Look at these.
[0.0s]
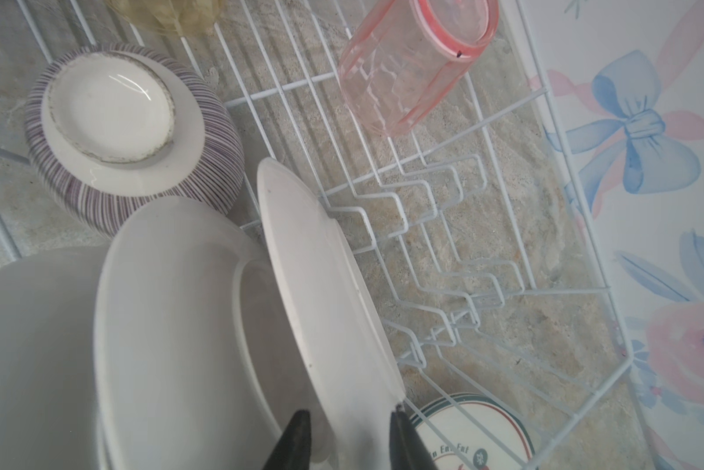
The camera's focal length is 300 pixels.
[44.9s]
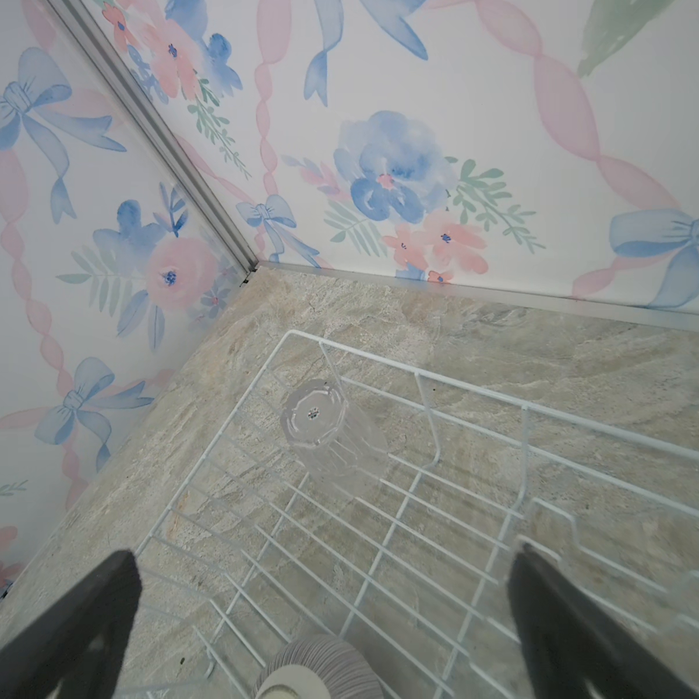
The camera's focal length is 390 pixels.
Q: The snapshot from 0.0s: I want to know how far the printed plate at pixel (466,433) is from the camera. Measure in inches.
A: around 11.5 inches
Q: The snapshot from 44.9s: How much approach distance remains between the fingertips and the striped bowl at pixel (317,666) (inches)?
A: around 3.7 inches
